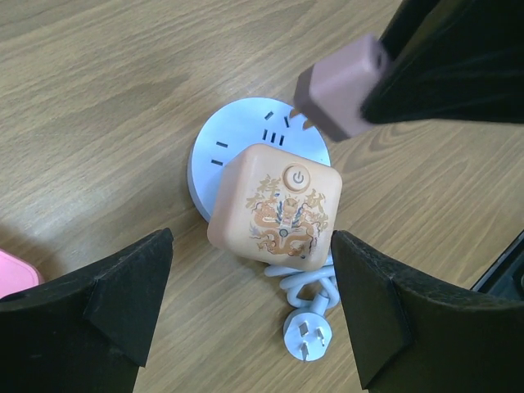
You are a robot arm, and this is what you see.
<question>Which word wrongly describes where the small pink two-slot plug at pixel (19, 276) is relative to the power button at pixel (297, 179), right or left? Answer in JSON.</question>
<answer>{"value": "right"}</answer>
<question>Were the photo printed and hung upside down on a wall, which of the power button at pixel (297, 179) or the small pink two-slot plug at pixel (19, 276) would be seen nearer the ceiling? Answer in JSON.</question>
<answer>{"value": "the small pink two-slot plug"}</answer>
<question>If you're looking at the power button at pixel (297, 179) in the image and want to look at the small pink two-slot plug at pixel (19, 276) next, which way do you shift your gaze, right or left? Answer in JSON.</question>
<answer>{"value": "left"}</answer>
